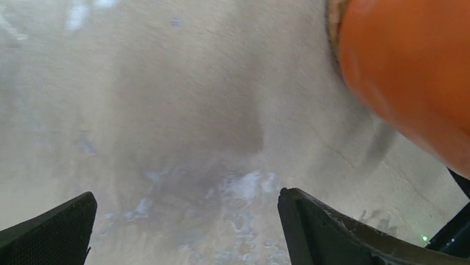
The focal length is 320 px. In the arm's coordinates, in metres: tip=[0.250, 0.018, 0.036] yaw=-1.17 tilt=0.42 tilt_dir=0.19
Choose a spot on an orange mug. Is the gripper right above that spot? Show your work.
Orange mug: pixel (422, 18)
Going straight down, the gripper lands at: (190, 170)
Offset right in the picture ≈ 0.074 m
Offset up in the picture ≈ 0.079 m
Picture right, in the arm's axes = (cos(yaw), sin(yaw)) = (cos(-1.17), sin(-1.17)) = (0.390, -0.921)
Picture up, in the arm's axes = (-sin(yaw), cos(yaw)) = (0.921, 0.390)
Move = offset right · picture right + offset up · picture up = 0.074 · (0.390, -0.921) + 0.079 · (0.921, 0.390) = (0.102, -0.037) m
Goal = tip + move = (0.250, 0.018) + (0.102, -0.037) = (0.352, -0.019) m
Distance to move = √(0.102² + (-0.037)²) = 0.109 m
Lined up (within 0.02 m)? 0.109 ≥ 0.02, so no
